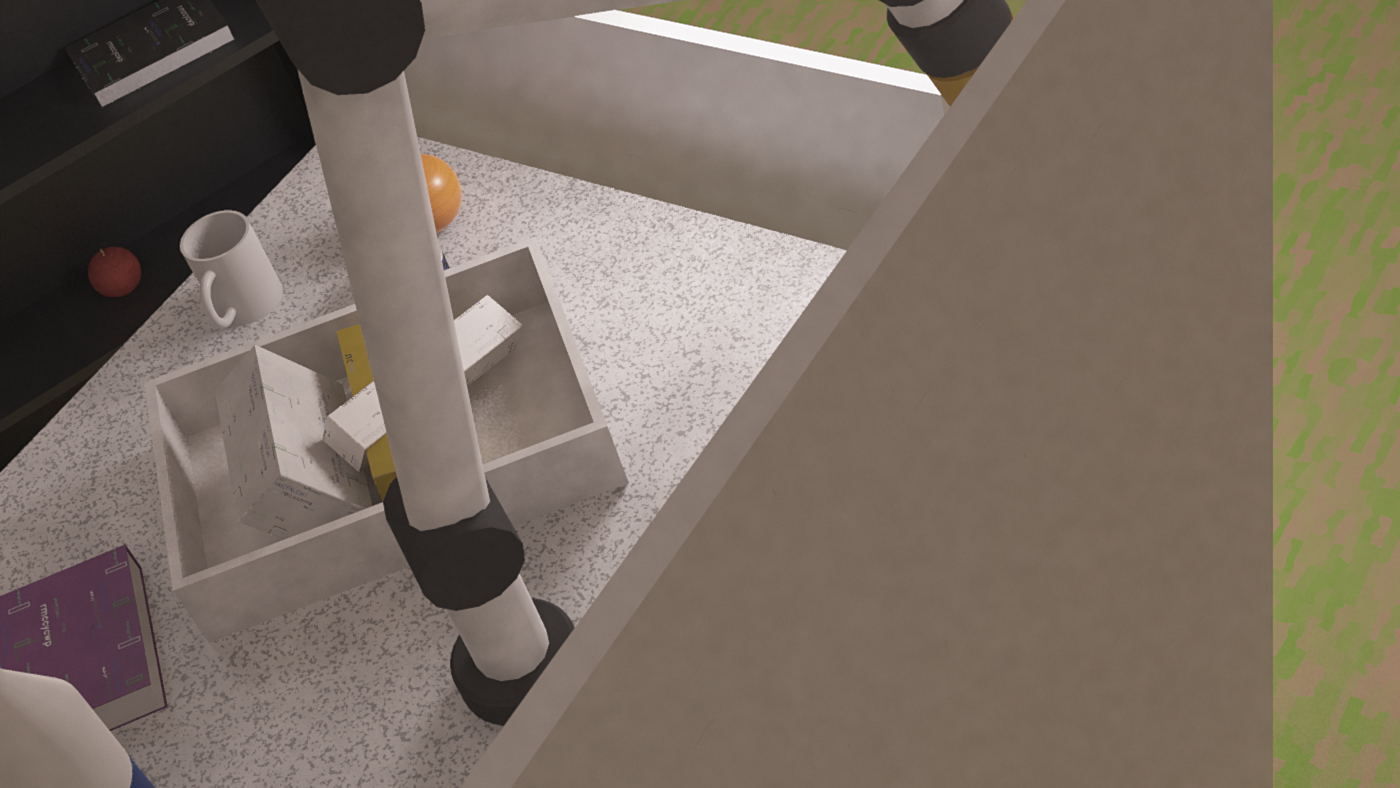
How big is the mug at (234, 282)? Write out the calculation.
Real size ≈ 11.3 cm
Edges: (202, 218), (254, 321)
Size in pixels = √((254 - 202)² + (321 - 218)²) = 115 px
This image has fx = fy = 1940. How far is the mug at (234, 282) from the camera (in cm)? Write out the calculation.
Depth = focal length · real size / size in pixels = 1940 · 11.3 / 115 = 190.6 cm
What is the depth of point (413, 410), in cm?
129.1
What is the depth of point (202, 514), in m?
1.74
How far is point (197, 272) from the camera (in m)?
1.86
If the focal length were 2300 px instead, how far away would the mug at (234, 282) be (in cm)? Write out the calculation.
Depth = focal length · real size / size in pixels = 2300 · 11.3 / 115 = 226.0 cm
